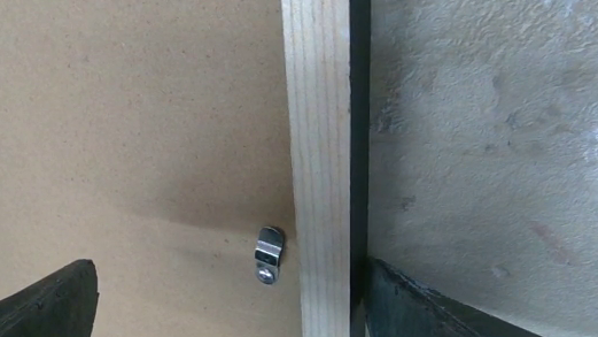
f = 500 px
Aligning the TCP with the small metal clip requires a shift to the right.
